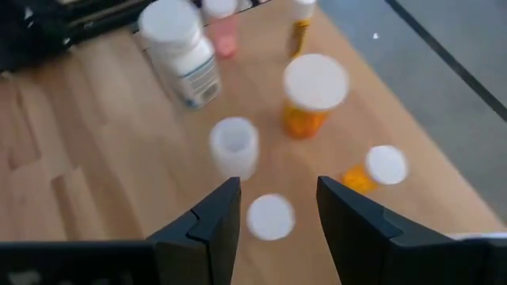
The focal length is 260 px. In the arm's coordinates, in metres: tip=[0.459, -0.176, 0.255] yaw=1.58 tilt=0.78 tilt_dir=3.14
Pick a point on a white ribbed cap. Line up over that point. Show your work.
White ribbed cap: at (299, 12)
Going straight down, the gripper lands at: (274, 206)
Gap right in the picture ≈ 0.024 m
Gap up in the picture ≈ 0.153 m
Picture right, in the arm's axes = (cos(yaw), sin(yaw)) = (cos(1.58), sin(1.58)) = (-0.009, 1.000)
Picture up, in the arm's axes = (-sin(yaw), cos(yaw)) = (-1.000, -0.009)
Move = gap right · picture right + gap up · picture up = 0.024 · (-0.009, 1.000) + 0.153 · (-1.000, -0.009) = (-0.153, 0.023) m
Goal = tip + move = (0.459, -0.176) + (-0.153, 0.023) = (0.306, -0.153) m
Length of the move = √((-0.153)² + 0.023²) = 0.155 m
Lined up before moving (within 0.02 m)? 0.155 ≥ 0.02, so no
